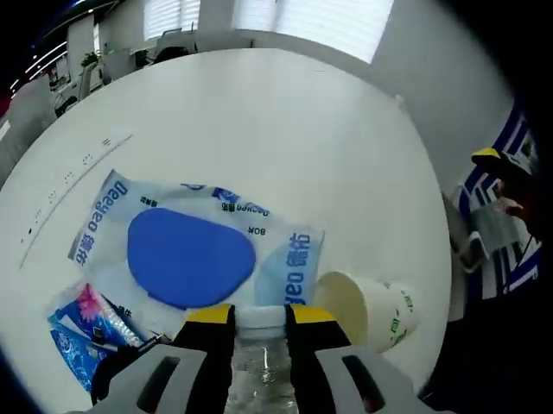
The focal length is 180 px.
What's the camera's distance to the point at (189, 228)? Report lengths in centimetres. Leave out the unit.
16.2

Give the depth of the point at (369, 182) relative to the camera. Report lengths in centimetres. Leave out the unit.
25.0

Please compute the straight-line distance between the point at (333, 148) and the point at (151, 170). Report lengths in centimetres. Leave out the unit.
28.2

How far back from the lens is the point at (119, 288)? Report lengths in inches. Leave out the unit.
4.7

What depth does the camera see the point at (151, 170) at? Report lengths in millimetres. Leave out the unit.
206

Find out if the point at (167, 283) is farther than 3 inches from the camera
yes

